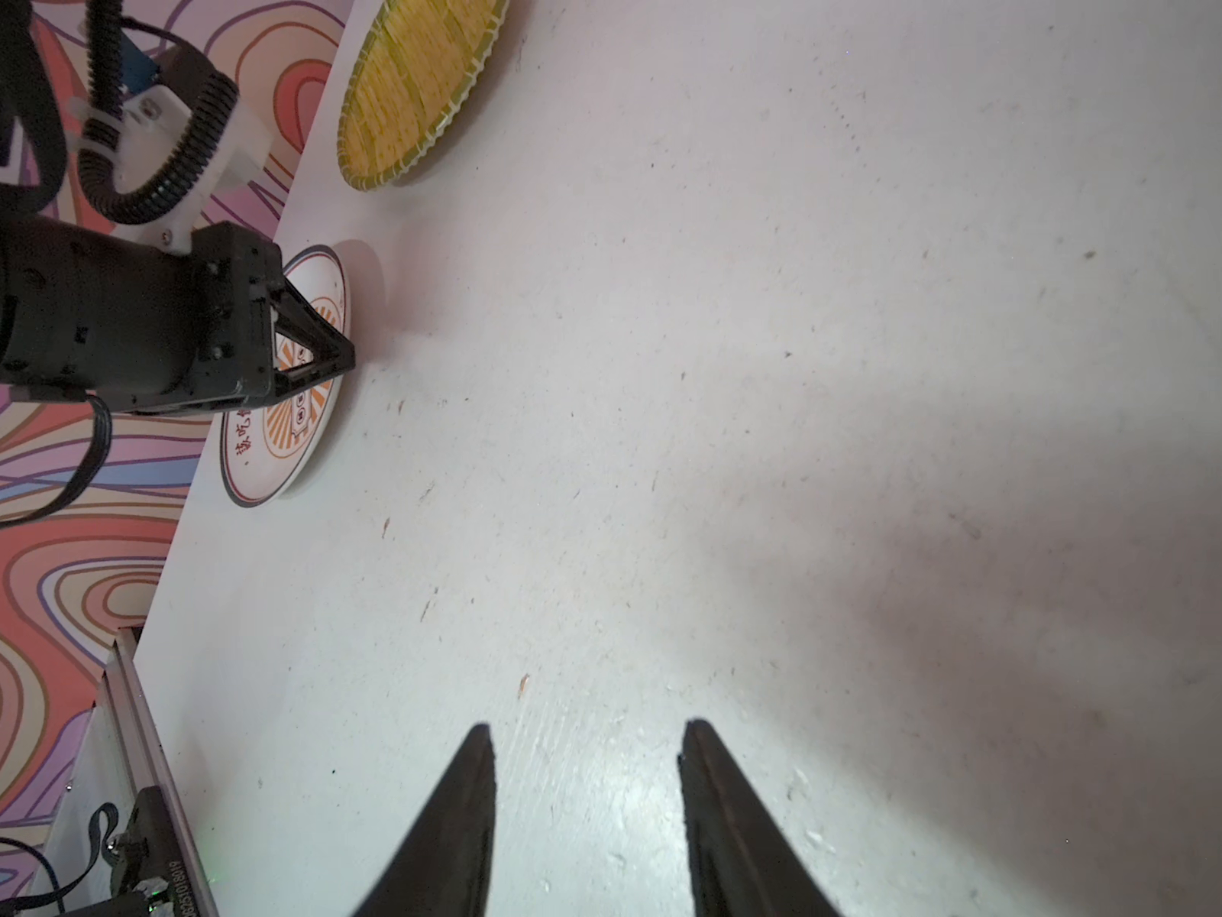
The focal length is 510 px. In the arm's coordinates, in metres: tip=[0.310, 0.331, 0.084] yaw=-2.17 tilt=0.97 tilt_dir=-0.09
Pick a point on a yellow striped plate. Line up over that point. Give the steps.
Yellow striped plate: pixel (423, 86)
Going straight down, the gripper lands at: (611, 755)
Error right in the image ≈ -0.173 m
Error up in the image ≈ 0.348 m
Image right, in the arm's axes = (cos(yaw), sin(yaw)) = (cos(-2.17), sin(-2.17)) = (-0.564, -0.826)
Image up, in the arm's axes = (-sin(yaw), cos(yaw)) = (0.826, -0.564)
Move = error right × image right + error up × image up = -0.173 × (-0.564, -0.826) + 0.348 × (0.826, -0.564) = (0.385, -0.053) m
Goal = tip + move = (0.310, 0.331) + (0.385, -0.053) = (0.695, 0.278) m
Distance to move = √(0.385² + (-0.053)²) = 0.389 m
Lined up to begin with (within 0.02 m)? 0.389 ≥ 0.02, so no
